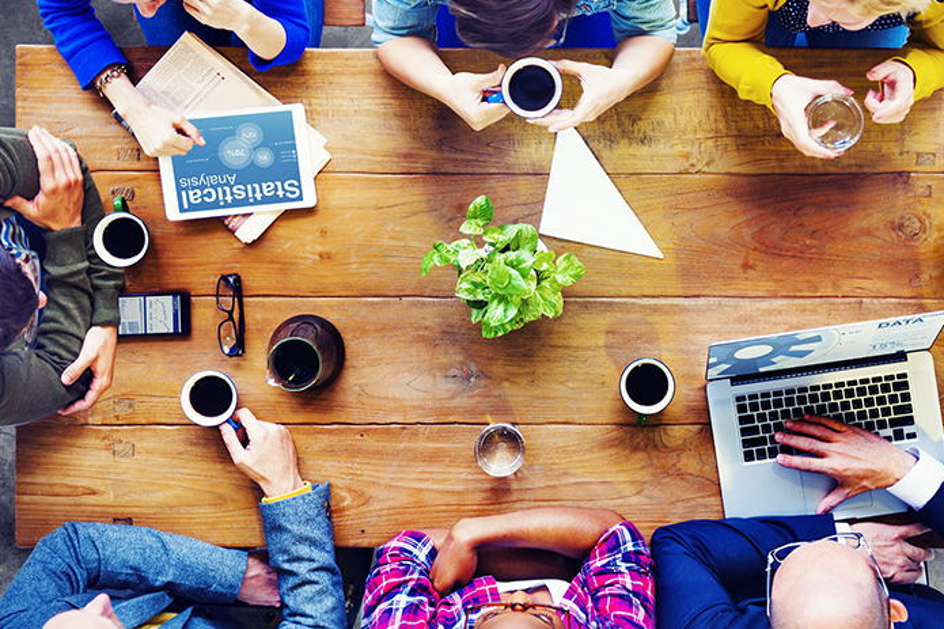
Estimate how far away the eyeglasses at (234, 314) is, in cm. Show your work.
Edge pixels: (228, 274), (232, 356)
Real span across the view ≈ 18.9 cm
Span in pixels = sqrt((232 - 228)^2 + (356 - 274)^2) = 82 px
Focal length ≈ 650 px
Depth = focal length * real span / span in pixels = 650 * 18.9 / 82 = 149.8 cm
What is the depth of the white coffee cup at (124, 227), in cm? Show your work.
Edge pixels: (137, 216), (105, 262)
Real span across the view ≈ 12.6 cm
Span in pixels = sqrt((137 - 105)^2 + (262 - 216)^2) = 56 px
Depth = focal length * real span / span in pixels = 650 * 12.6 / 56 = 146.2 cm
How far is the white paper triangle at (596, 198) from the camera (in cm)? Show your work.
Edge pixels: (538, 231), (663, 255)
Real span across the view ≈ 29.2 cm
Span in pixels = sqrt((663 - 538)^2 + (255 - 231)^2) = 127 px
Depth = focal length * real span / span in pixels = 650 * 29.2 / 127 = 149.4 cm
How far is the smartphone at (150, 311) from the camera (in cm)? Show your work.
Edge pixels: (120, 315), (189, 313)
Real span across the view ≈ 15.8 cm
Span in pixels = sqrt((189 - 120)^2 + (315 - 313)^2) = 69 px
Depth = focal length * real span / span in pixels = 650 * 15.8 / 69 = 148.8 cm
